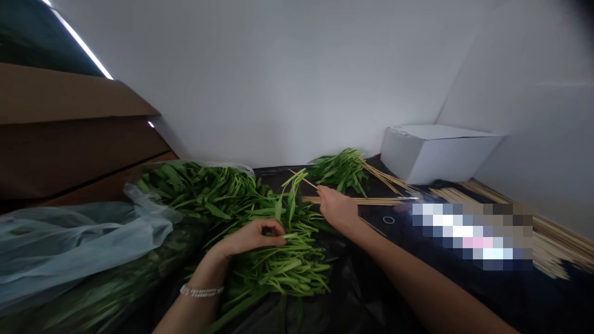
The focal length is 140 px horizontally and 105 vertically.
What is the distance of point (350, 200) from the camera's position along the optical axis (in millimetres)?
299

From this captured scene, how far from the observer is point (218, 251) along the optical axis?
0.249 metres

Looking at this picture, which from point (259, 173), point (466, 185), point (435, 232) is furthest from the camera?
point (259, 173)

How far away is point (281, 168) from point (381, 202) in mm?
465

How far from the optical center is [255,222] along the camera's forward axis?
308 millimetres

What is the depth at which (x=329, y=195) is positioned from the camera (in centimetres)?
30.1

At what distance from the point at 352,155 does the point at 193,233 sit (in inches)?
23.77

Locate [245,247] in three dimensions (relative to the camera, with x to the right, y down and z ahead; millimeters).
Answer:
(-103, 189, 264)

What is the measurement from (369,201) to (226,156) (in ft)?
2.374

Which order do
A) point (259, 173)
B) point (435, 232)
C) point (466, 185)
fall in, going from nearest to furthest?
1. point (435, 232)
2. point (466, 185)
3. point (259, 173)

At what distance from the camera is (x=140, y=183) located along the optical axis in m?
0.360

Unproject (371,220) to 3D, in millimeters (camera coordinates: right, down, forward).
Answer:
(179, 176, 375)

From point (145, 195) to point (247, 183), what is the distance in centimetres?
26.5

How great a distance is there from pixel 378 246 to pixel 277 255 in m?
0.196

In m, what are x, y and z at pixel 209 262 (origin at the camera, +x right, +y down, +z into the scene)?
(-0.154, 0.206, 0.240)

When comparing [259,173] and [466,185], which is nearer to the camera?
[466,185]

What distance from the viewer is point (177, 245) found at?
1.035 ft

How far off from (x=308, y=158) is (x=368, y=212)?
42.1 cm

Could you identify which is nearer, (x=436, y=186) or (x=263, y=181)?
(x=436, y=186)

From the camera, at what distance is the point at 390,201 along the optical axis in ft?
1.437

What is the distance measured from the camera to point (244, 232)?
27.9cm

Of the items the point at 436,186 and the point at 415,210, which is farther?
the point at 436,186

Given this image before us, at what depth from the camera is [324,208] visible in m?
0.303
